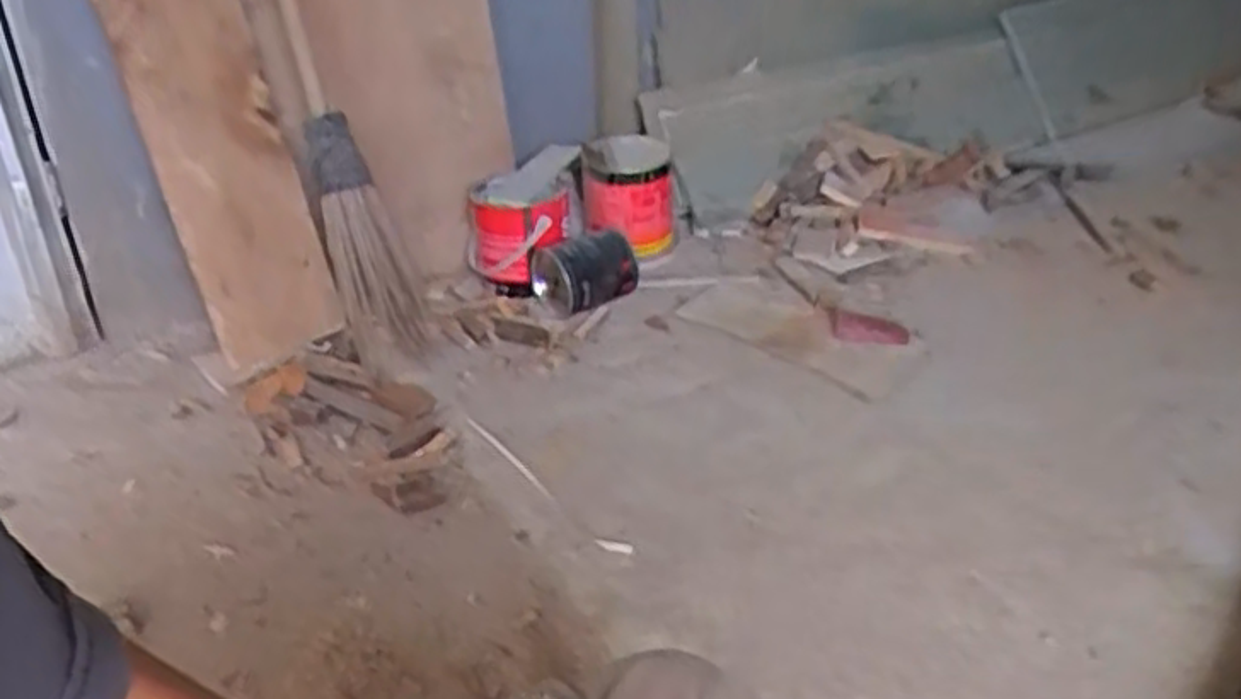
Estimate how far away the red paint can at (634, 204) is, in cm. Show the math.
Endpoints: (640, 134), (641, 259)
Actual span ≈ 21.1 cm
Span in pixels = √((641 − 640)² + (259 − 134)²) = 125 px
Focal length ≈ 1050 px
Depth = focal length × actual span ÷ span in pixels = 1050 × 21.1 ÷ 125 = 177.2 cm
